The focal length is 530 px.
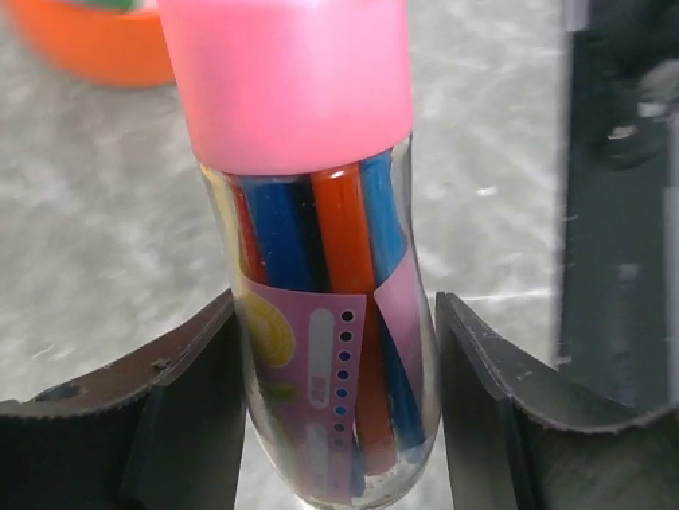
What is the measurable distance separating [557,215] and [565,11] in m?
0.214

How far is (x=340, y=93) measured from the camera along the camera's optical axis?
8.2 cm

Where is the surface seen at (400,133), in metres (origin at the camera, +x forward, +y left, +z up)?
(0.093, -0.011, 0.022)

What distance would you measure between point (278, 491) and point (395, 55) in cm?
32.1

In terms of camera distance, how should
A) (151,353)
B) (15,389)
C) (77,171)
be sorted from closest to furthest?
(151,353)
(15,389)
(77,171)

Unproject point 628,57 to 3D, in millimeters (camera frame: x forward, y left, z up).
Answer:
(444, -257, 176)

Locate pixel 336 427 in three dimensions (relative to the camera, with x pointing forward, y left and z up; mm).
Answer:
(115, 0, -37)

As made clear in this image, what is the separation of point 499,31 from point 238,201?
0.451 m

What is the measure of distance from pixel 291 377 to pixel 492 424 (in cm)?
4.4

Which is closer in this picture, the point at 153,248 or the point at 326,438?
the point at 326,438

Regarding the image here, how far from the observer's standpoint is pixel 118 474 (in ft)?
0.227

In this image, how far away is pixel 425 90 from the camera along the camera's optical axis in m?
0.431

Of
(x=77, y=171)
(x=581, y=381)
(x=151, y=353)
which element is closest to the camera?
(x=151, y=353)

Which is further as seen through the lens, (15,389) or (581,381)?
(581,381)

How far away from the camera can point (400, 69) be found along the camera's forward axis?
0.290 feet

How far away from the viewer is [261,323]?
0.355 ft

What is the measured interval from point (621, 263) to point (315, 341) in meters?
0.429

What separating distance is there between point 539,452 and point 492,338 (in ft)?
0.152

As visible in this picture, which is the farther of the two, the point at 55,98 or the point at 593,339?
the point at 593,339

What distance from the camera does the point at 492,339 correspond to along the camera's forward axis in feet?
0.342

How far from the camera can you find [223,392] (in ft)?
0.369

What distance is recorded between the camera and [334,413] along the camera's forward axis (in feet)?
0.373

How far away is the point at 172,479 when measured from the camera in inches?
3.42
